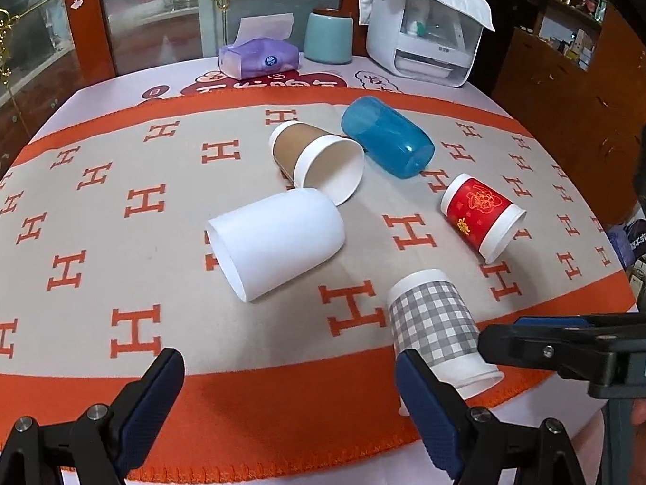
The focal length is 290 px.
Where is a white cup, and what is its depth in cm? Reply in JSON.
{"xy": [264, 242], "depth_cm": 19.1}
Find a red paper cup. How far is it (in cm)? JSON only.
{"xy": [486, 218], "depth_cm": 22.1}
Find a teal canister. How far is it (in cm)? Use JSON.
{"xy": [328, 43], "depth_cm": 48.7}
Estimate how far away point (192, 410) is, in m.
0.179
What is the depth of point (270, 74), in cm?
47.3
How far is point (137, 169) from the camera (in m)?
0.309
